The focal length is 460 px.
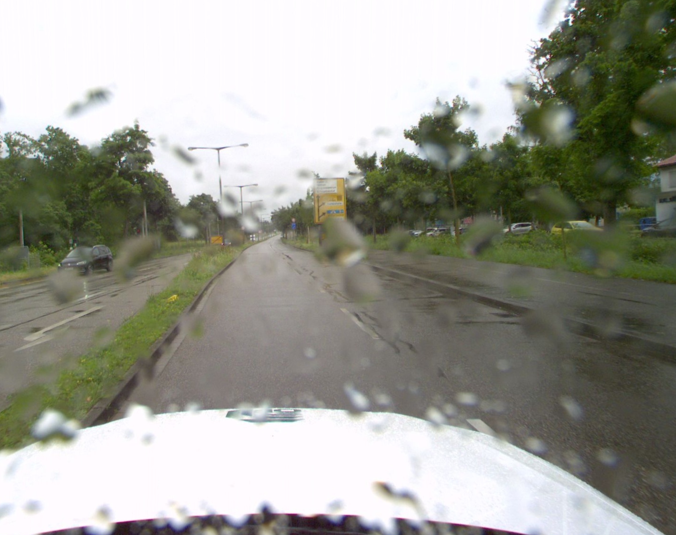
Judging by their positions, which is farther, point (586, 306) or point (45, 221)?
point (45, 221)

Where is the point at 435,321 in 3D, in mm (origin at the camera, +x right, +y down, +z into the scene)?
(1541, 872, 8296)

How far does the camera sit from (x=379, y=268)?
19.9 m

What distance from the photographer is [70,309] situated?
9.89 meters

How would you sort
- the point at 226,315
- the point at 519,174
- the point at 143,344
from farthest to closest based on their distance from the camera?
the point at 519,174 > the point at 226,315 > the point at 143,344

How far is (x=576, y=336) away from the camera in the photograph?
708 cm

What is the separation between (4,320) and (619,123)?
2628 centimetres

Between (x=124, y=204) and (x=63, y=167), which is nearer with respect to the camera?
(x=124, y=204)

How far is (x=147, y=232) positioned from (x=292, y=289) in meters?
40.3

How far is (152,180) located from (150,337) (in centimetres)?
3743

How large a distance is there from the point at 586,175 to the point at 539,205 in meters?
38.9

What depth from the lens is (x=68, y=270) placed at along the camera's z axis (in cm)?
2331

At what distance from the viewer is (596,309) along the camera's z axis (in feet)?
28.0

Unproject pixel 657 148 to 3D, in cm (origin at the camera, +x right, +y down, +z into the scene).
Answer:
(1474, -570, 2462)

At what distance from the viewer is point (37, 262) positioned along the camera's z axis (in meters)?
27.7

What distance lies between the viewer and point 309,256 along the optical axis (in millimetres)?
39008

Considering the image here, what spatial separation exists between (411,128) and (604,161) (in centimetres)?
943

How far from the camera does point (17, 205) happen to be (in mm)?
50559

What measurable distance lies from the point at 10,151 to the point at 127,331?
68.7 m

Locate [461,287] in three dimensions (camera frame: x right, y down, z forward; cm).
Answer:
(290, 45, 1221)

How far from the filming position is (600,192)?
25971mm

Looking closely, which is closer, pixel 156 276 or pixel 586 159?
pixel 156 276

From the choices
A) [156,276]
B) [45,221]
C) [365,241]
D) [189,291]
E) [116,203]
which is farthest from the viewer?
[45,221]
